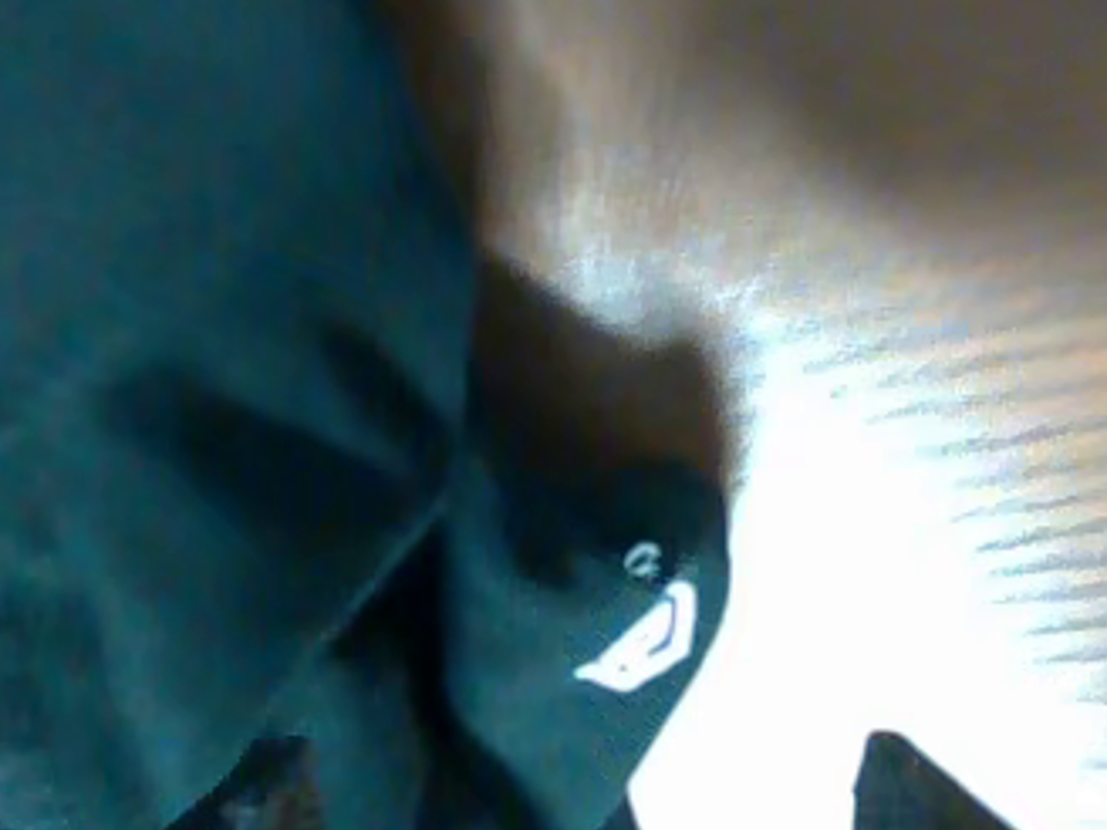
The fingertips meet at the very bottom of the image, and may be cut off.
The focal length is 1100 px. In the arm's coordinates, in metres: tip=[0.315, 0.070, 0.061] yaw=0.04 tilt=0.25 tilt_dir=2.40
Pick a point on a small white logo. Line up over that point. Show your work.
Small white logo: at (653, 646)
Spot straight below the gripper: (646, 609)
Offset right in the image ≈ 0.001 m
Offset up in the image ≈ -0.006 m
Image right, in the arm's axes = (cos(yaw), sin(yaw)) = (cos(0.04), sin(0.04)) = (0.999, 0.040)
Image up, in the arm's axes = (-sin(yaw), cos(yaw)) = (-0.040, 0.999)
Move = offset right × image right + offset up × image up = 0.001 × (0.999, 0.040) + (-0.006) × (-0.040, 0.999) = (0.001, -0.006) m
New position = tip + move = (0.315, 0.070) + (0.001, -0.006) = (0.316, 0.064) m
Distance to move = √(0.001² + (-0.006)²) = 0.006 m
Lined up before the move (within 0.02 m)? 0.006 < 0.02, so yes
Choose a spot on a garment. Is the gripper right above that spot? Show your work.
Garment: at (38, 528)
Spot straight below the gripper: (646, 609)
Offset right in the image ≈ -0.073 m
Offset up in the image ≈ 0.012 m
Image right, in the arm's axes = (cos(yaw), sin(yaw)) = (cos(0.04), sin(0.04)) = (0.999, 0.040)
Image up, in the arm's axes = (-sin(yaw), cos(yaw)) = (-0.040, 0.999)
Move = offset right × image right + offset up × image up = -0.073 × (0.999, 0.040) + 0.012 × (-0.040, 0.999) = (-0.073, 0.009) m
New position = tip + move = (0.315, 0.070) + (-0.073, 0.009) = (0.242, 0.079) m
Distance to move = √((-0.073)² + 0.009²) = 0.074 m
Lined up (within 0.02 m)? 0.074 ≥ 0.02, so no
